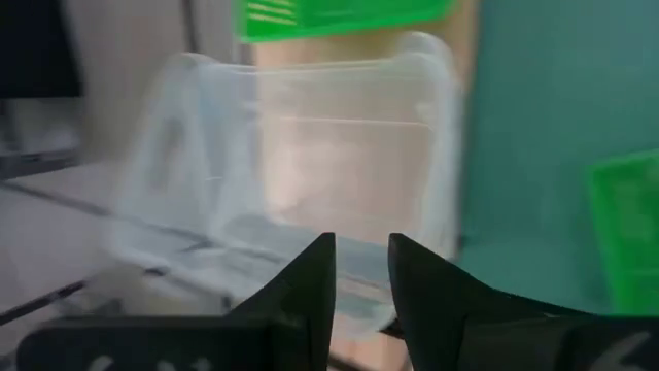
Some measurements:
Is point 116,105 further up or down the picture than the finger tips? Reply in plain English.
In the picture, point 116,105 appears further up.
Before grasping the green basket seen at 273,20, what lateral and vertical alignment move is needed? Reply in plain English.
Shift 5.7 centimeters to the left and 9.1 centimeters up.
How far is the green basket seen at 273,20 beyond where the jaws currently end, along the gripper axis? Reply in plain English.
It's 19.4 centimeters.
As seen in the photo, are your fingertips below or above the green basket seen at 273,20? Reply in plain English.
The fingertips appear below the green basket seen at 273,20 in the photo.
